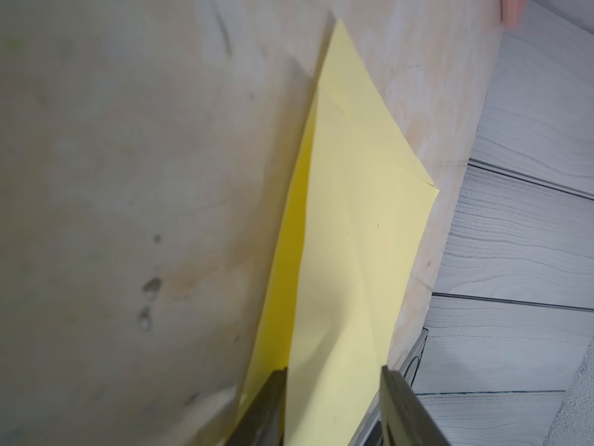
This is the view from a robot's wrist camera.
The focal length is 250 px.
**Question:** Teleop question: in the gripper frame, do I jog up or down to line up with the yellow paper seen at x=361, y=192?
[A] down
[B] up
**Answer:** B

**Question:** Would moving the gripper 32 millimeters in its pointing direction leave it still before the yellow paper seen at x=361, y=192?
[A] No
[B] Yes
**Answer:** B

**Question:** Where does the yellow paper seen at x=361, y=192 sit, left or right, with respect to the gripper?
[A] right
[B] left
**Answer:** A

